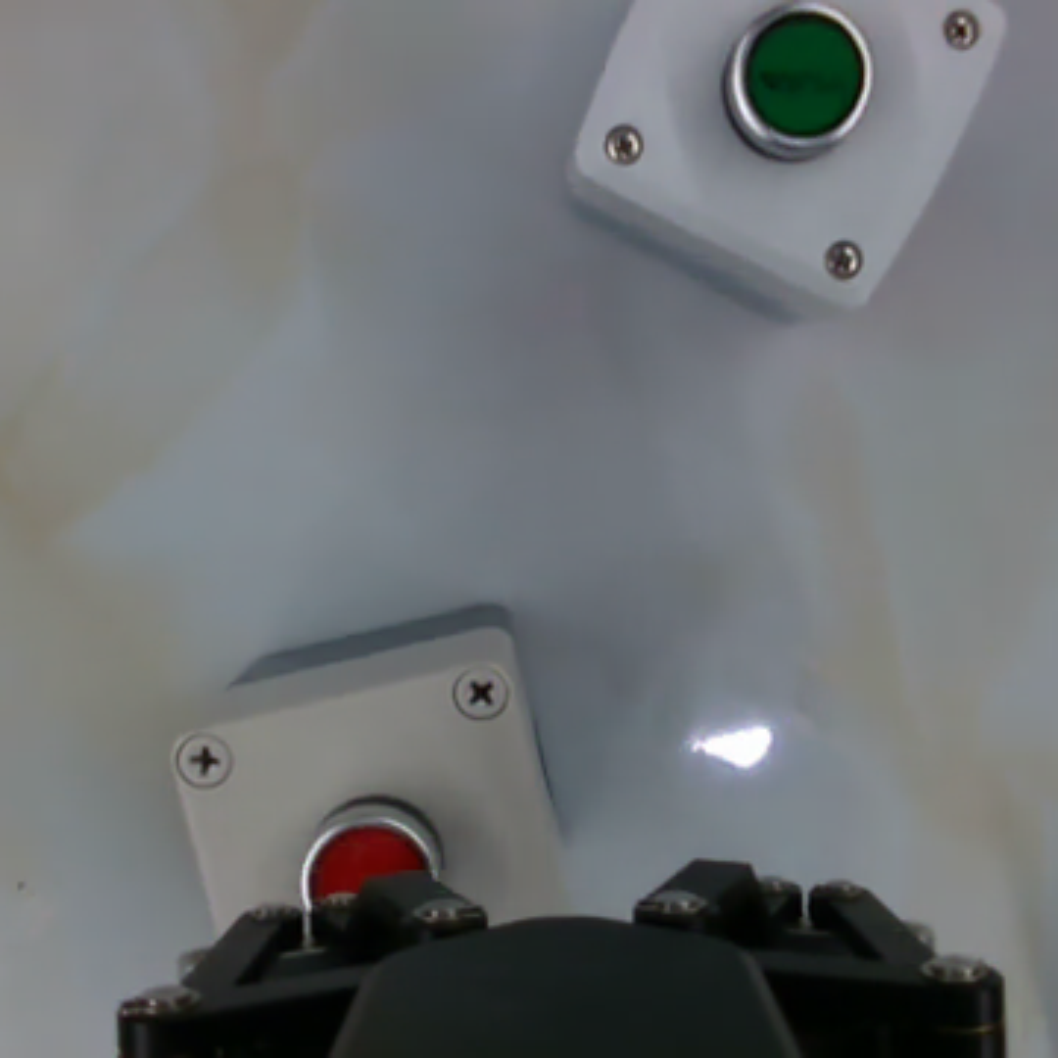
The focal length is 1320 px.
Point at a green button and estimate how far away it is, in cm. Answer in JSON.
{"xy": [803, 72], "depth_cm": 26.9}
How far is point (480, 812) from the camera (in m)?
0.286
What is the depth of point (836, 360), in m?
0.362
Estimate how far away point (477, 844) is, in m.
0.287
